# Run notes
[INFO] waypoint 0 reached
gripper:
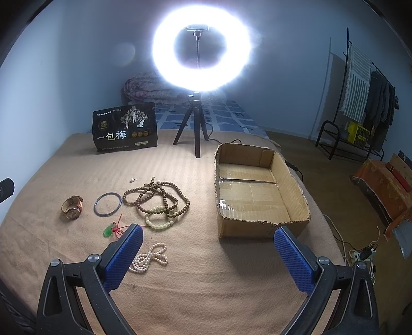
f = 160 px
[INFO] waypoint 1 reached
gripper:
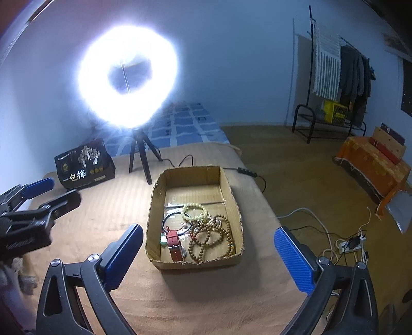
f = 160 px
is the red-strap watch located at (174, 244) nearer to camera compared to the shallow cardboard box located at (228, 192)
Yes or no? Yes
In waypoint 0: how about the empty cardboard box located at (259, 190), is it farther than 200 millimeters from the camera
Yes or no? Yes
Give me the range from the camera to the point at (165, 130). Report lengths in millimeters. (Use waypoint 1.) The camera is 895 millimeters from the point at (165, 130).
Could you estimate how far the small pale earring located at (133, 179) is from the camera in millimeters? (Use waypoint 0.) Roughly 371 millimeters from the viewpoint.
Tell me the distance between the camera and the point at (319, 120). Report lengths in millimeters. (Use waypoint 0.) Somewhere near 1663 millimeters.
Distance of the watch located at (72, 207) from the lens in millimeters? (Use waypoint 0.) It's about 270 millimeters away.
